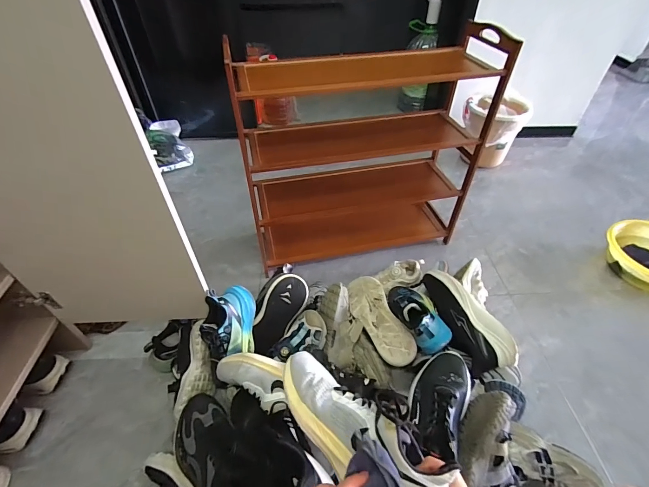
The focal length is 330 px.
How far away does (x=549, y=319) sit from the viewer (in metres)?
0.978

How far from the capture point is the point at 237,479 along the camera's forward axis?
58.0cm

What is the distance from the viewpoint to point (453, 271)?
115.6cm

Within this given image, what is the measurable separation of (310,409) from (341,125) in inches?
32.44

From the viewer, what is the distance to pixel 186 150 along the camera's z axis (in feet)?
5.174

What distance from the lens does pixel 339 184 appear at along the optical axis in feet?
4.049

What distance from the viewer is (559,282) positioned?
106.3cm

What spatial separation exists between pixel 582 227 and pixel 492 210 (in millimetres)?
336

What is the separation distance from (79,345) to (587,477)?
1.207 metres

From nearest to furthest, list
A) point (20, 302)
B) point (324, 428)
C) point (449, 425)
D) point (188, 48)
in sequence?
1. point (324, 428)
2. point (449, 425)
3. point (20, 302)
4. point (188, 48)

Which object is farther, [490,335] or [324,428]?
[490,335]

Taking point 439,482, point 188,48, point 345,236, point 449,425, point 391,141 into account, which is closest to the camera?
point 439,482

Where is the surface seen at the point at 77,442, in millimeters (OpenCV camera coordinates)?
(-573, 462, 773)

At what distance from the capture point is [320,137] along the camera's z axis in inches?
40.92

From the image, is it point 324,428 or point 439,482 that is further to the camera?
point 324,428

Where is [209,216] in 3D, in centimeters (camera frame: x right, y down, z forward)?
(-45.5, -10.8, 132.2)

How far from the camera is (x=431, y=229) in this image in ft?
3.891

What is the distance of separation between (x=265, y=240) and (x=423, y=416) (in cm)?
70.5

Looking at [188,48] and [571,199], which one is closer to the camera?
[571,199]

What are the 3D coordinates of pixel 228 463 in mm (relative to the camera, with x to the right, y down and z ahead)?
(-168, 385, 582)

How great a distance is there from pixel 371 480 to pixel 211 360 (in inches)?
21.57

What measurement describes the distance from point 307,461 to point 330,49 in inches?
105.51

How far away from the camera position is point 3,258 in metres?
0.666
